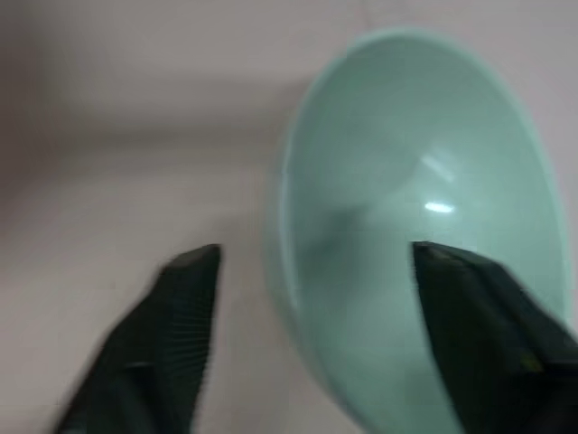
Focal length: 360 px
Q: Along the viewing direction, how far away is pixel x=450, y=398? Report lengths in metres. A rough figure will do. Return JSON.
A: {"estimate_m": 0.08}
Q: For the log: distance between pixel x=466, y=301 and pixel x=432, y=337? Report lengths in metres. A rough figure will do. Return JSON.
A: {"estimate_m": 0.02}
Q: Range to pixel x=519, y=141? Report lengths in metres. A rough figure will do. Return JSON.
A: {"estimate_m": 0.18}
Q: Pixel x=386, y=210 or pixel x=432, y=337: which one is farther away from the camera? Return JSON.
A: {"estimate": "pixel x=386, y=210"}
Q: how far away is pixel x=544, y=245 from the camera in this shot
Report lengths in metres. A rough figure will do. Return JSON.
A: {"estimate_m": 0.17}
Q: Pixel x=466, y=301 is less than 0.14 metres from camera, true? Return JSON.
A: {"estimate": true}
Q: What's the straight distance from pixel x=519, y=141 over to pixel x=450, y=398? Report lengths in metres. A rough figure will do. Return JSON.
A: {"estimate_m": 0.15}
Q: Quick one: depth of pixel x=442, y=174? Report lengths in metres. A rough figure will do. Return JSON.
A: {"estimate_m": 0.18}
